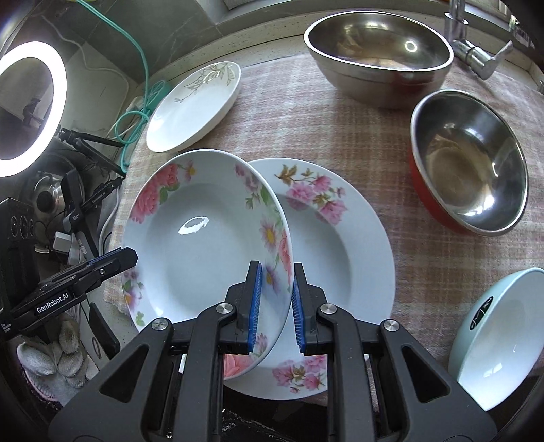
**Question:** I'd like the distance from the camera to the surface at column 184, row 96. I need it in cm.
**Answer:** 30.7 cm.

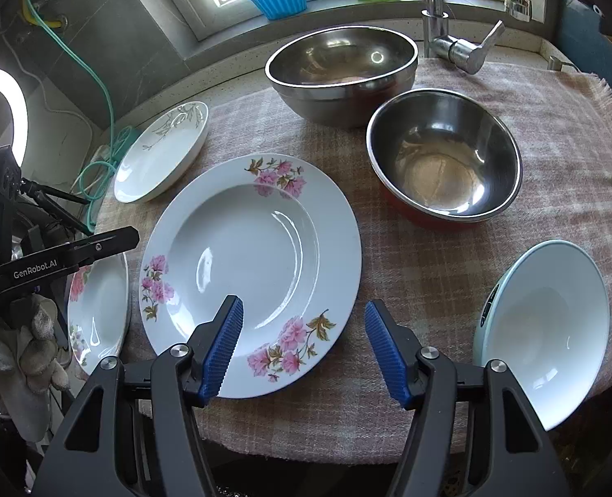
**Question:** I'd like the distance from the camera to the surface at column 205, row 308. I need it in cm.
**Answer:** 19.9 cm.

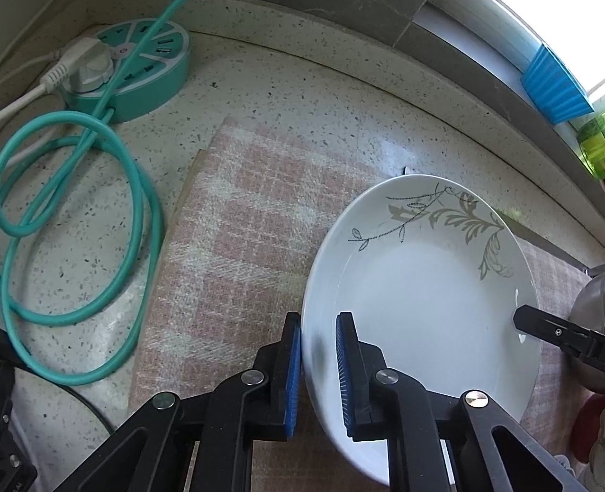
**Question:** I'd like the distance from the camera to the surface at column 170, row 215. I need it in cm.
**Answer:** 16.7 cm.

